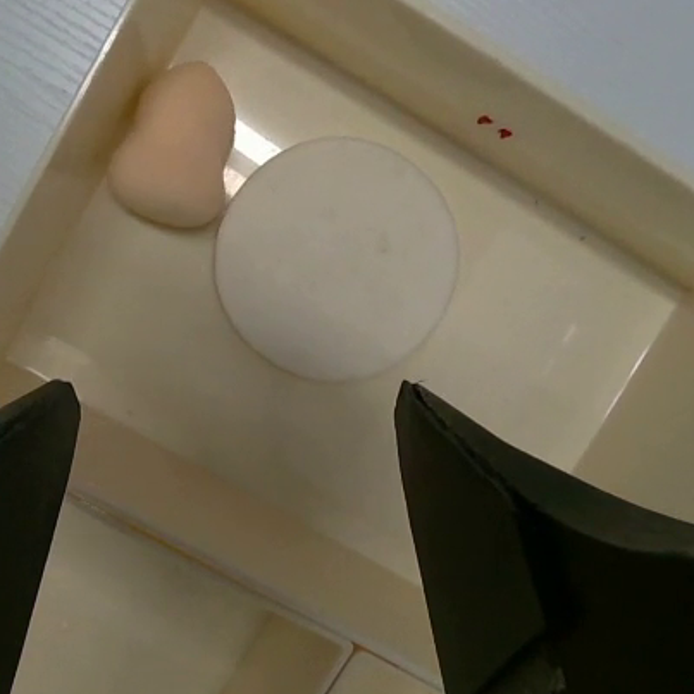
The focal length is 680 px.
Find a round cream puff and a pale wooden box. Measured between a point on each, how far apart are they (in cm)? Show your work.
Round cream puff: at (336, 257), depth ≈ 24.2 cm
Pale wooden box: at (57, 185), depth ≈ 20.2 cm
Difference across the image ≈ 9.0 cm
Depth difference = 24.2 − 20.2 = 4.0 cm
Straight-line distance = √(difference across the image² + depth difference²) = √(9.0² + 4.0²) = 9.8 cm
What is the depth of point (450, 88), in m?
0.211
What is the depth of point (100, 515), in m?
0.197
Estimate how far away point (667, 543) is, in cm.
6.5
